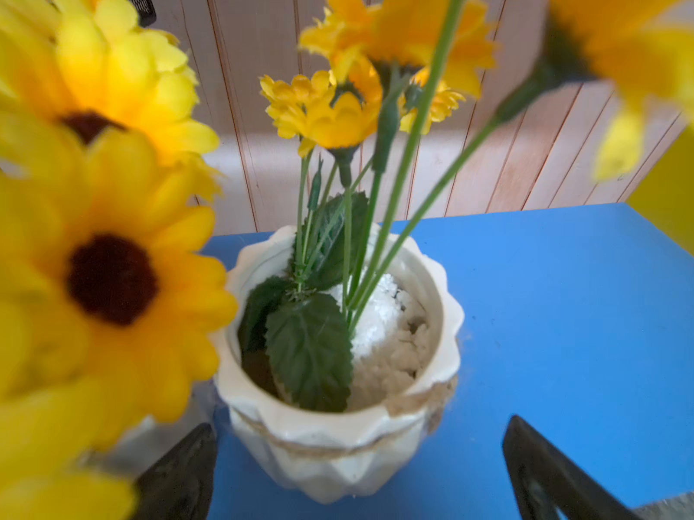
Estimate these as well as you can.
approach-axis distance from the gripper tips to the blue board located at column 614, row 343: 79 mm
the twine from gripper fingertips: 30 mm
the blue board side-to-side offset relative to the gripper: right 159 mm
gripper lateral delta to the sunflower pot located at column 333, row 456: left 7 mm
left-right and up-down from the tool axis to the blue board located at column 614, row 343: right 159 mm; down 34 mm
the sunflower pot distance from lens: 77 mm
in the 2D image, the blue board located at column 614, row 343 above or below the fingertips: above
